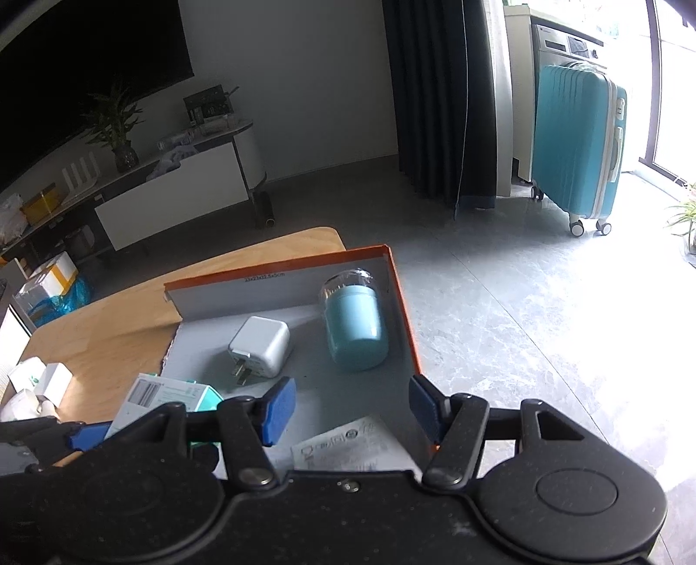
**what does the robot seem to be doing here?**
It looks like it's sorting small items into or out of an open box on the table.

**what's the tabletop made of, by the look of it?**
It looks like light-coloured wood or a wood-effect board.

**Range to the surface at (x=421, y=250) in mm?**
1012 millimeters

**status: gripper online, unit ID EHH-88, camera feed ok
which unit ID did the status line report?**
EHH-88

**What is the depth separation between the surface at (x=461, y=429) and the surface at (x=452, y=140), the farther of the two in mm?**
925 millimeters

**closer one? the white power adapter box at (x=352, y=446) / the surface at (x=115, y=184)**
the white power adapter box at (x=352, y=446)

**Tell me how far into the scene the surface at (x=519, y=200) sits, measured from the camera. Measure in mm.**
1205 millimeters

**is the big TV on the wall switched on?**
No, its screen is dark.

